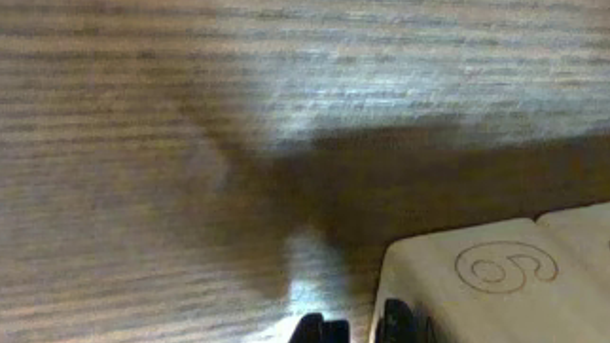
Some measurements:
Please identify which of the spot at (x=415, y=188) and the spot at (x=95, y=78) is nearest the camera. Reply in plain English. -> It looks like the spot at (x=95, y=78) is nearer.
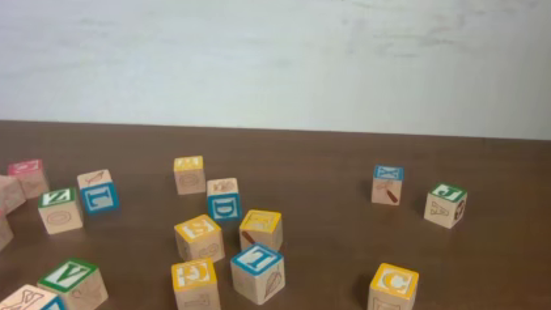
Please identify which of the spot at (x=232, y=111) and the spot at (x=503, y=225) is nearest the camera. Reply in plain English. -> It looks like the spot at (x=503, y=225) is nearer.
